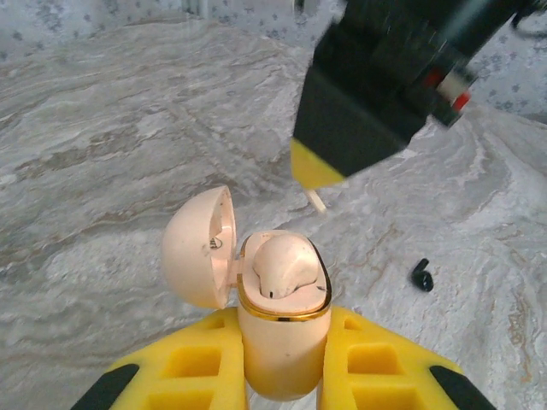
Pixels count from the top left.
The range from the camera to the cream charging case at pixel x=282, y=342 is 6.9 centimetres.
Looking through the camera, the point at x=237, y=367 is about 6.2 centimetres away.
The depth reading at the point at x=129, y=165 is 31.9 centimetres.
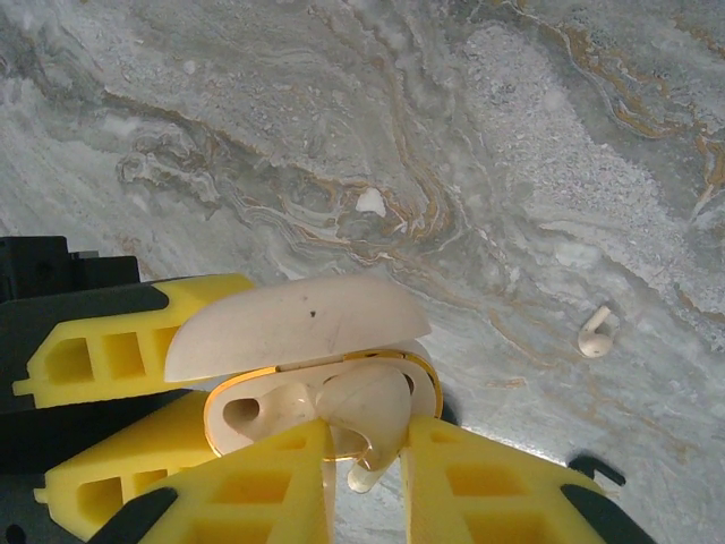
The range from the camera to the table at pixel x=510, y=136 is 27.0 centimetres.
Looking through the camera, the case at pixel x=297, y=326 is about 7.9 centimetres away.
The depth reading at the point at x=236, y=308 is 8.2 centimetres.
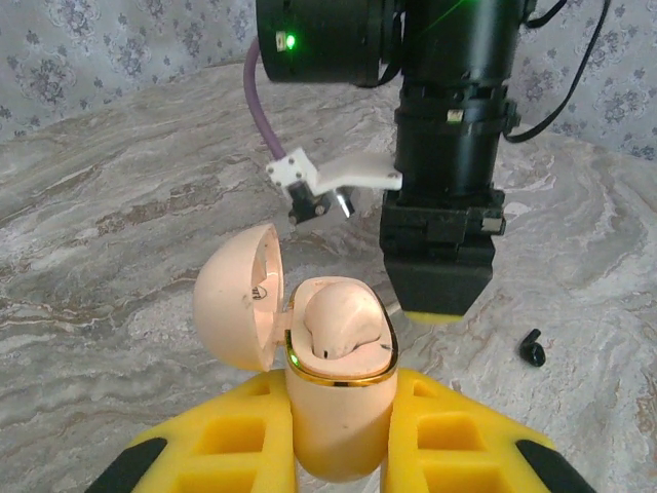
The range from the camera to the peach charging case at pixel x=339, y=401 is 6.9 centimetres.
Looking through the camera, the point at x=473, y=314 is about 30.6 centimetres away.
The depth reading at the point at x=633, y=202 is 44.7 centimetres.
